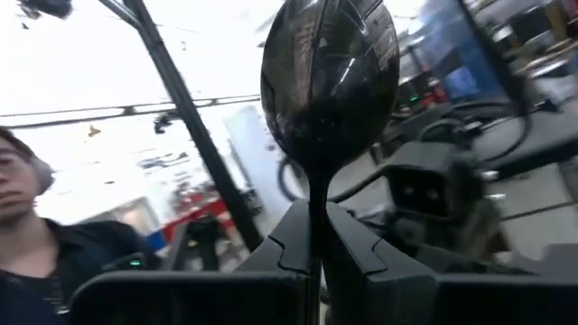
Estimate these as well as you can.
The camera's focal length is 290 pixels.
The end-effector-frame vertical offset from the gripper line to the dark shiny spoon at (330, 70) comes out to 2.0 inches up.
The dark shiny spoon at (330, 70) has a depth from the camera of 3.4 inches.
